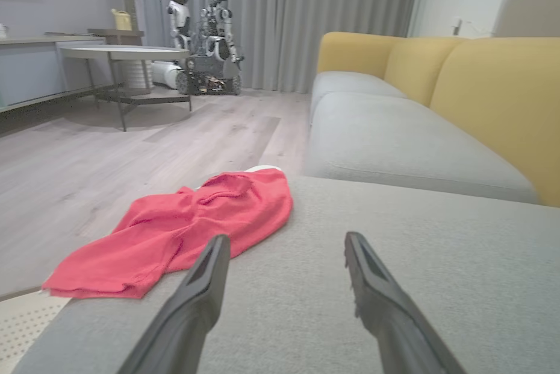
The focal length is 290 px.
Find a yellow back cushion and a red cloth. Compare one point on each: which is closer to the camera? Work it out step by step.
Yellow back cushion: at (559, 100), depth ≈ 71.8 cm
Red cloth: at (238, 207), depth ≈ 35.1 cm
Comparison: 35.1 < 71.8
Closer: red cloth
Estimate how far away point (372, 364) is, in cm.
23.9
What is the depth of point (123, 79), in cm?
295.2
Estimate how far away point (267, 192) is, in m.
0.387
